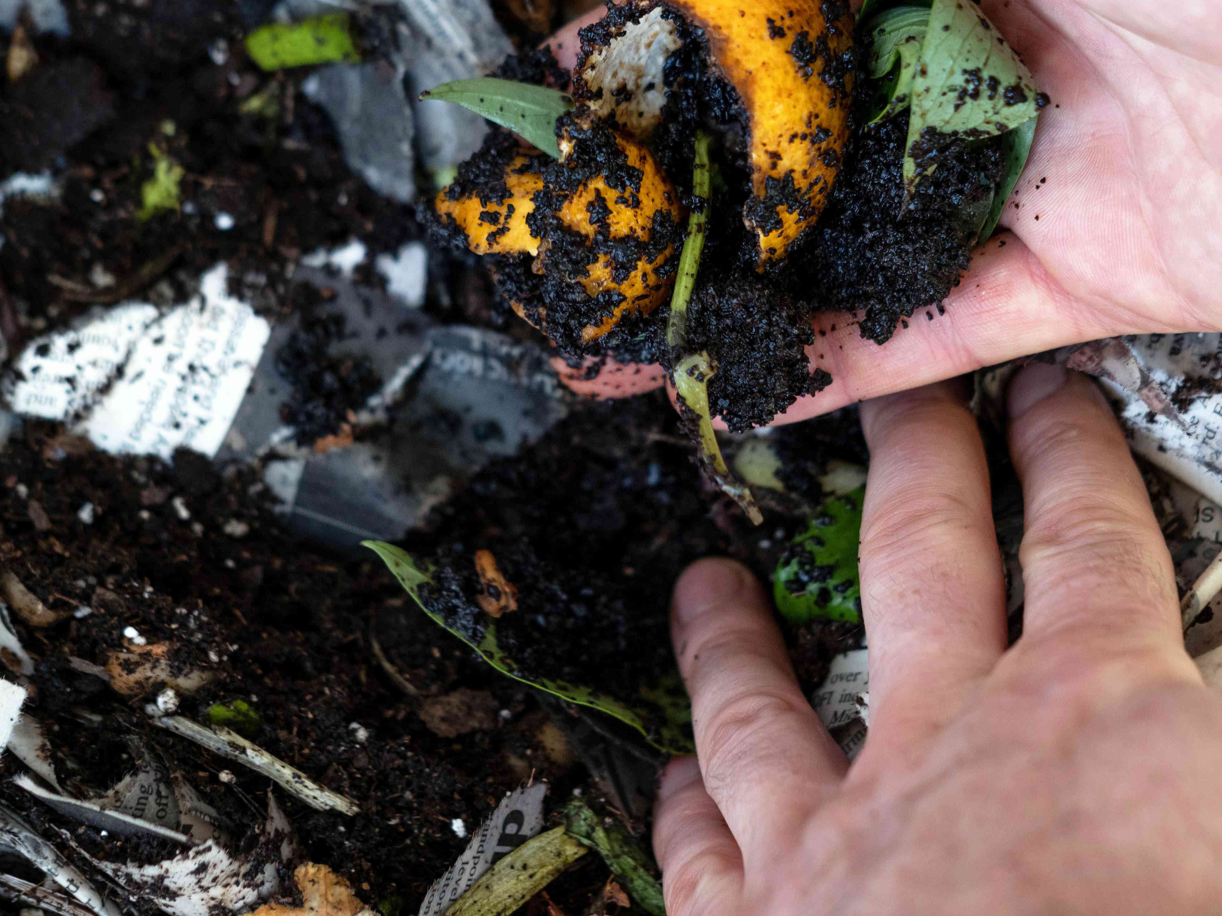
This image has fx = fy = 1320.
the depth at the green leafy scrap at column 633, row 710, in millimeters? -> 259 mm, roughly.
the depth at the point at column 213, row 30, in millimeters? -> 297 mm, roughly.
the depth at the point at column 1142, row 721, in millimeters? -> 173 mm, roughly.
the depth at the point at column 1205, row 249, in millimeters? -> 218 mm, roughly.
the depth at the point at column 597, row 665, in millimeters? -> 269 mm, roughly.
